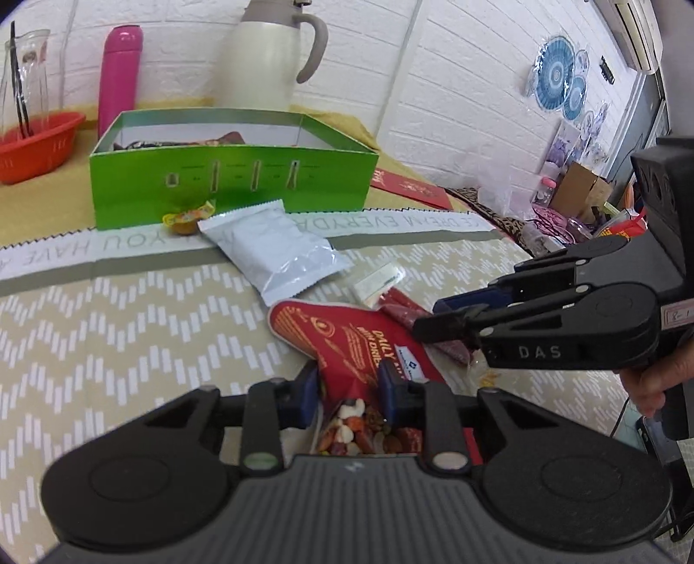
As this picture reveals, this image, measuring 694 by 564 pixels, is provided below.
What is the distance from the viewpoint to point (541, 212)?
106.1cm

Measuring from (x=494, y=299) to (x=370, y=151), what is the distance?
0.708ft

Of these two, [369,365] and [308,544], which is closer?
[308,544]

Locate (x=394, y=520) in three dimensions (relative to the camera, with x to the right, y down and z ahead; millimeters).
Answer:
(6, 39, 44)

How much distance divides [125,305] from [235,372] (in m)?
0.087

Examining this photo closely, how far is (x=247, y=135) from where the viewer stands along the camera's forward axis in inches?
16.09

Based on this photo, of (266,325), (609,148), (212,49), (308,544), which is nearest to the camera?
(308,544)

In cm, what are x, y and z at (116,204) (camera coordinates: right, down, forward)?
(-19.4, -6.7, 20.1)

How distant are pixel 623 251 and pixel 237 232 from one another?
24.6 cm

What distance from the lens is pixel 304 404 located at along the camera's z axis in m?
0.103

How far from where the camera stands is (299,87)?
0.520 meters

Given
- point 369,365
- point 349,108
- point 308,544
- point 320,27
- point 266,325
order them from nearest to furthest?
point 308,544
point 369,365
point 266,325
point 320,27
point 349,108

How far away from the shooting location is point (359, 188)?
32.9 centimetres

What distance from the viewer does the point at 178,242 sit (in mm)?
224

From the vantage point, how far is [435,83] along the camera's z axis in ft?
2.136

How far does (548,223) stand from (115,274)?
1139 mm

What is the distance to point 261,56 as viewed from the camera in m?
0.358

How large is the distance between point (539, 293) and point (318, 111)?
552 millimetres

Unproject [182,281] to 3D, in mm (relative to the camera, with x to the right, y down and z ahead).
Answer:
(-118, -4, 195)

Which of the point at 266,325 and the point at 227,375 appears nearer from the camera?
the point at 227,375

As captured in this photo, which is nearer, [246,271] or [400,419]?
[400,419]

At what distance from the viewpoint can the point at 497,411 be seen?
79 mm

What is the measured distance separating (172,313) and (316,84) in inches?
21.49
